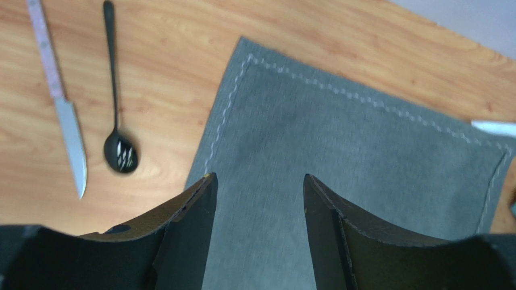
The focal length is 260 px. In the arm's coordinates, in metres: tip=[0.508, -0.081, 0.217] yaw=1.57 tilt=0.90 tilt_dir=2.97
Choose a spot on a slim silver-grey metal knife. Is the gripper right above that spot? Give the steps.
Slim silver-grey metal knife: at (59, 96)
Spot straight below the gripper: (230, 163)
Error right in the image ≈ -0.201 m
Error up in the image ≈ 0.078 m
Image right, in the arm's axes = (cos(yaw), sin(yaw)) = (cos(1.57), sin(1.57)) = (0.001, 1.000)
Image up, in the arm's axes = (-sin(yaw), cos(yaw)) = (-1.000, 0.001)
Move = error right · image right + error up · image up = -0.201 · (0.001, 1.000) + 0.078 · (-1.000, 0.001) = (-0.078, -0.201) m
Goal = tip + move = (0.508, -0.081) + (-0.078, -0.201) = (0.430, -0.282) m
Length of the move = √((-0.078)² + (-0.201)²) = 0.216 m
Lined up (within 0.02 m)? 0.216 ≥ 0.02, so no
